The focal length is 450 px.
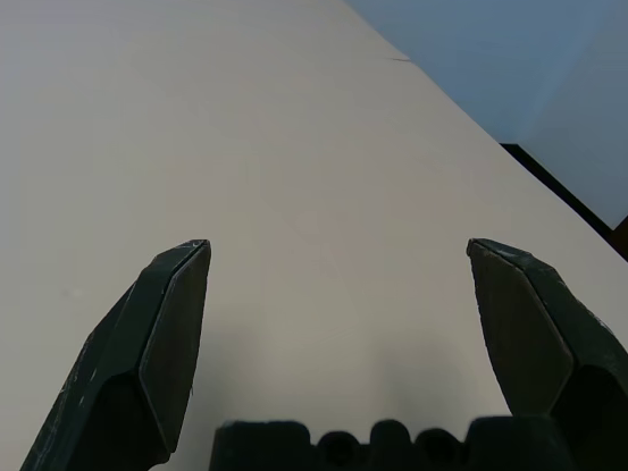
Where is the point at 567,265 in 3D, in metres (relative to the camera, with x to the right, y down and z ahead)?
(0.149, 0.017, 0.265)

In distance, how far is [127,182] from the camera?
0.225 m

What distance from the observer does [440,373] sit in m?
0.182

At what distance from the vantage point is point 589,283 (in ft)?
0.841

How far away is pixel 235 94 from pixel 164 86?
51 mm

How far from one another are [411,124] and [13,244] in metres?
0.294

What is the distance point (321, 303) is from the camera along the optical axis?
196mm

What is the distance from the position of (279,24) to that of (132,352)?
493 millimetres

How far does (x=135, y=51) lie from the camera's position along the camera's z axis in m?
0.347

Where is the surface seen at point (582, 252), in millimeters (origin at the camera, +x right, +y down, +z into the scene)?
(167, 11, 279)

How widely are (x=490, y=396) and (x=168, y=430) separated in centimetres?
13.8

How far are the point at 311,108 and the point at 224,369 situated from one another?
23.8 cm

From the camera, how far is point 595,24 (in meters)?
0.919

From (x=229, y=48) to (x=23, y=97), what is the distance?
7.61 inches

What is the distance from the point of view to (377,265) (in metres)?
0.224

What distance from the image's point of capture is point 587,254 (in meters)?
0.278

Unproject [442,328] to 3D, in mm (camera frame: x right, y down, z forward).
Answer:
(57, 42, 202)

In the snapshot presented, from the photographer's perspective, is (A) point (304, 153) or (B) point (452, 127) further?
(B) point (452, 127)

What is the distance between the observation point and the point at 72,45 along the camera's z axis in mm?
328

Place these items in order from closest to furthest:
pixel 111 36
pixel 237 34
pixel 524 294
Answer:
pixel 524 294, pixel 111 36, pixel 237 34

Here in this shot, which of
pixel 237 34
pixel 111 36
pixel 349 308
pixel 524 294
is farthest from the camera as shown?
pixel 237 34

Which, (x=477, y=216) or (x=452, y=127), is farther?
(x=452, y=127)

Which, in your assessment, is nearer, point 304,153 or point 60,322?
point 60,322
